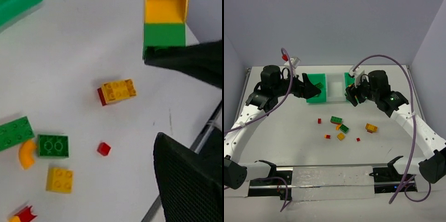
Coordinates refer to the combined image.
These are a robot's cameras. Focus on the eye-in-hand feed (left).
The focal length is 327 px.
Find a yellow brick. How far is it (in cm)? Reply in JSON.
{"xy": [60, 180], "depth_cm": 45.7}
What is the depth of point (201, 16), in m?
0.762
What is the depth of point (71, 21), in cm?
57.3
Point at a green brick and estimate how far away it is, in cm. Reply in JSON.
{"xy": [52, 145], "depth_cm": 46.5}
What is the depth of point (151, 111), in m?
0.610
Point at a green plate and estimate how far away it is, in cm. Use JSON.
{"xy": [8, 135], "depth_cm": 42.5}
